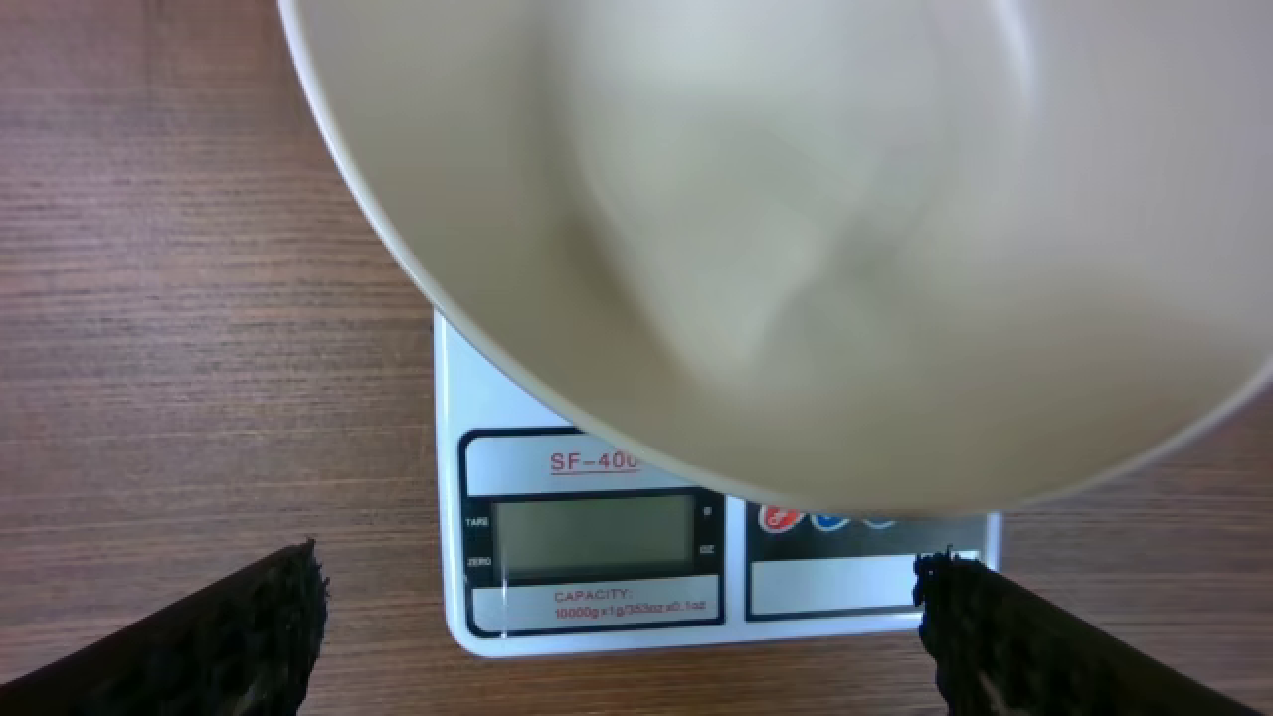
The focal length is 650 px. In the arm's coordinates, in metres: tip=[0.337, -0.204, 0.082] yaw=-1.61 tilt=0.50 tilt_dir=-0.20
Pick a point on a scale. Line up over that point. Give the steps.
Scale: pixel (607, 559)
Going straight down, the gripper lands at: (609, 502)
Error right in the image ≈ 0.000 m
Error up in the image ≈ -0.015 m
Image right, in the arm's axes = (cos(yaw), sin(yaw)) = (cos(-1.61), sin(-1.61)) = (-0.039, -0.999)
Image up, in the arm's axes = (-sin(yaw), cos(yaw)) = (0.999, -0.039)
Move = error right × image right + error up × image up = 0.000 × (-0.039, -0.999) + (-0.015) × (0.999, -0.039) = (-0.015, 0.001) m
Goal = tip + move = (0.337, -0.204) + (-0.015, 0.001) = (0.322, -0.203) m
Distance to move = √((-0.015)² + 0.001²) = 0.015 m
Lined up before the move (within 0.02 m)? 0.015 < 0.02, so yes
